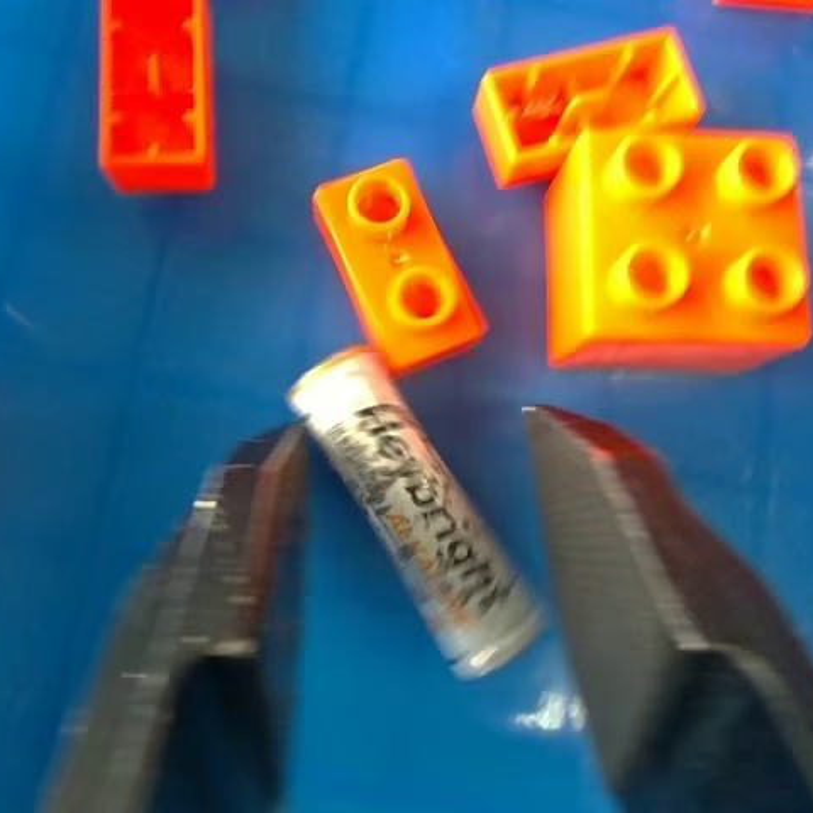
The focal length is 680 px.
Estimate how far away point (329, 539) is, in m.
0.10
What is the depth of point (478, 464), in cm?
10.6
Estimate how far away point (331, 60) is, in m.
0.12
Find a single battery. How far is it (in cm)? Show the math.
Location: (412, 507)
Endpoints: (327, 361), (509, 660)
Apparent span = sqrt((509 - 327)^2 + (660 - 361)^2) = 350 px
Real span: about 4.8 cm
Depth = focal length * real span / apparent span = 680 * 4.8 / 350 = 9.3 cm
